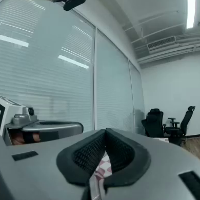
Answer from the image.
By how much does the camera's distance to pixel (x=142, y=53) exceed its distance to pixel (x=132, y=23)? -> 0.87 meters
Which is closest to the camera between pixel (x=146, y=114) and pixel (x=163, y=129)? -> pixel (x=163, y=129)
Given pixel (x=139, y=41) and pixel (x=108, y=113), return the one closer to the camera. -> pixel (x=108, y=113)
What's the camera's distance to pixel (x=170, y=133)? -> 1.42 meters
